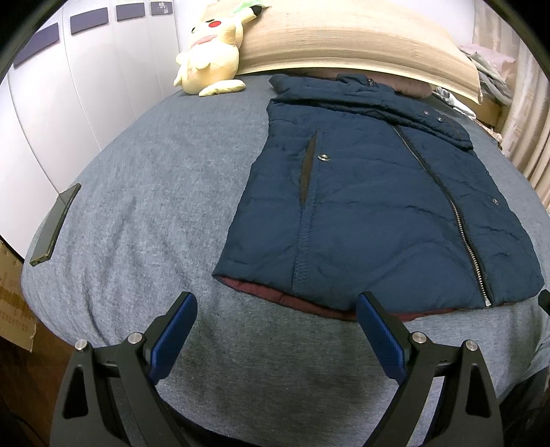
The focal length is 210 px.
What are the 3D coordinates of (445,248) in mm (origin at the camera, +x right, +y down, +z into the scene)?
(146, 11, 136)

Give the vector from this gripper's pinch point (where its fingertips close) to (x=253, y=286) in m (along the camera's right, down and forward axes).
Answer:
(-0.015, 0.000, 0.012)

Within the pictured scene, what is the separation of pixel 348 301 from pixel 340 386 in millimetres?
59

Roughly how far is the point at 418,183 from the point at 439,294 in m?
0.13

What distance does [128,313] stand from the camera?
5.02 inches

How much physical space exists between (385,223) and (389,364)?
0.382 feet

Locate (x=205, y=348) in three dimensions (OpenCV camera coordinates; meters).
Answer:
(-0.046, 0.076, 0.121)

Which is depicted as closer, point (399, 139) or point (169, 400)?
point (169, 400)

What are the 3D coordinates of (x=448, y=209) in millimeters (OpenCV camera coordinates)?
(182, -28, 163)

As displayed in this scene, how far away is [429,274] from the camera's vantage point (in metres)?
0.12

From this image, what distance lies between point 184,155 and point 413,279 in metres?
0.29

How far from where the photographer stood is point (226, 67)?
0.40m

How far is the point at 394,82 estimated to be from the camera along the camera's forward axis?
519 mm

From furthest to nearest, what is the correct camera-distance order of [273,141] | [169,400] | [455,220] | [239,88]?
[239,88], [273,141], [455,220], [169,400]

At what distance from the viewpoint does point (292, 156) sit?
21.5cm

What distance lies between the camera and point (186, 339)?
0.407 ft

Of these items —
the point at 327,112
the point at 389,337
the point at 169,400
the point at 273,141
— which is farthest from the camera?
the point at 327,112

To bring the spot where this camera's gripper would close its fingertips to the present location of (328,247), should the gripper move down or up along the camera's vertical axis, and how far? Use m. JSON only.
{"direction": "up", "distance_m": 0.026}

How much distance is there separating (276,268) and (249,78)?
657mm

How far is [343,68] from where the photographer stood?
1.671ft

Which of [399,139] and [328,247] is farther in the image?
[399,139]

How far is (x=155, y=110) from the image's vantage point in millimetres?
418

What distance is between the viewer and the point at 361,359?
0.377 ft

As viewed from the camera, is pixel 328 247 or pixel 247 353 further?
pixel 328 247

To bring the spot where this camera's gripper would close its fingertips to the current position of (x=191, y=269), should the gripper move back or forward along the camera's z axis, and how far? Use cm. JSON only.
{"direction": "forward", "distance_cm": 2.5}

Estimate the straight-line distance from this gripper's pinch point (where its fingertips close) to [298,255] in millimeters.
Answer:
29
